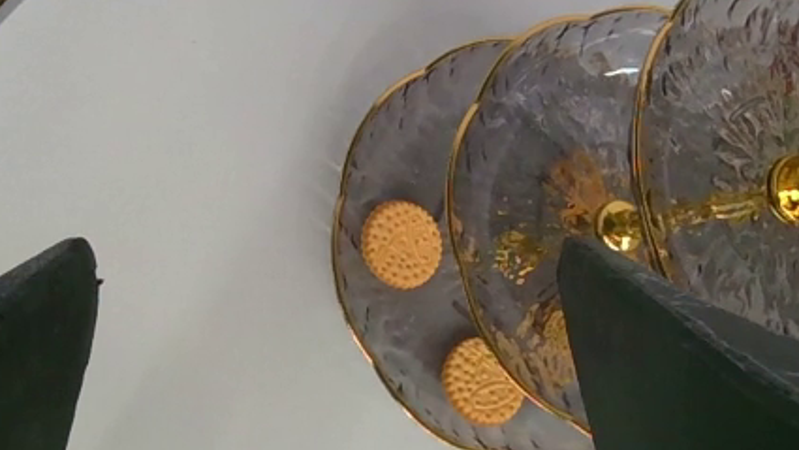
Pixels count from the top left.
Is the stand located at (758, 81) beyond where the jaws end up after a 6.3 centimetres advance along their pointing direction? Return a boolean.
True
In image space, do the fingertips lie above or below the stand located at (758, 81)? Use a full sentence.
In the photo, the fingertips are below the stand located at (758, 81).
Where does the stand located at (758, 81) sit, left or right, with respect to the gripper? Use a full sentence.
To bring the tool in line with the stand located at (758, 81), nudge it right.
